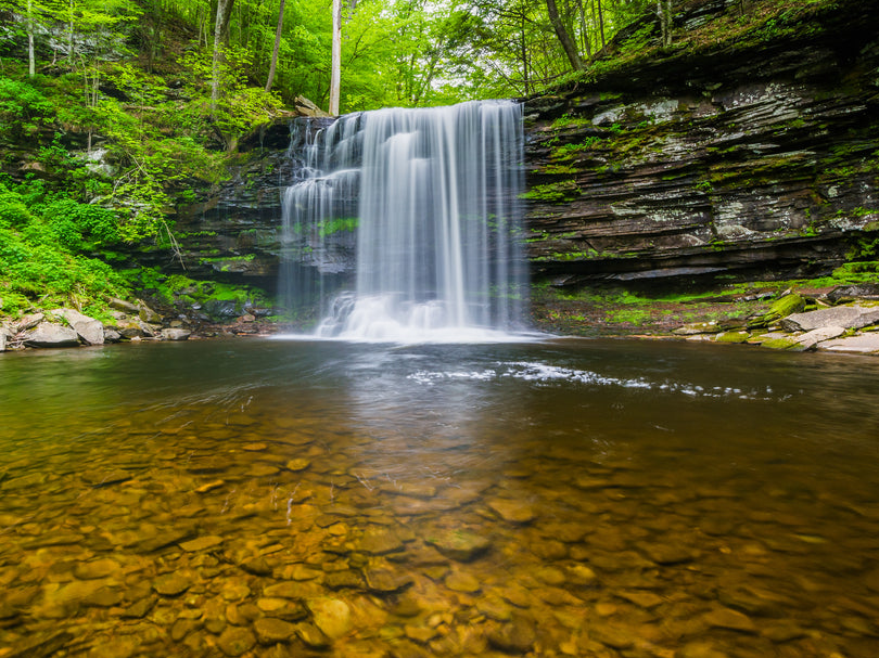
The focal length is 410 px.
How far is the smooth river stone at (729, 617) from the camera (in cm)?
121.7
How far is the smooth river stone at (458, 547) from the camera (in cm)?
165.5
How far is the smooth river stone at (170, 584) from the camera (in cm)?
142.5
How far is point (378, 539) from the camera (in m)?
1.672
